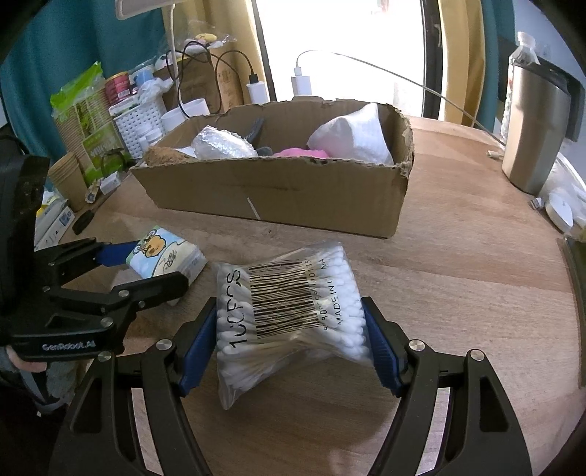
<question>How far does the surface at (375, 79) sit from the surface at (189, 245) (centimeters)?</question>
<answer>197.8 cm</answer>
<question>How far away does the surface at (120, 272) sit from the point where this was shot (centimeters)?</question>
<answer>18.2 cm</answer>
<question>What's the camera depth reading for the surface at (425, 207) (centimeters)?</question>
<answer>17.3 cm</answer>
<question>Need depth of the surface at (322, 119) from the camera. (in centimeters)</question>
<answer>21.5 cm</answer>
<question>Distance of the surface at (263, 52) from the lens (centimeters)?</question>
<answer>52.5 cm</answer>
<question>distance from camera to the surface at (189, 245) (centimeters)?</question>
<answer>15.8 cm</answer>
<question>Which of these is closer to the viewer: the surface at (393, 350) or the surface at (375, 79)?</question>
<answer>The surface at (393, 350)</answer>
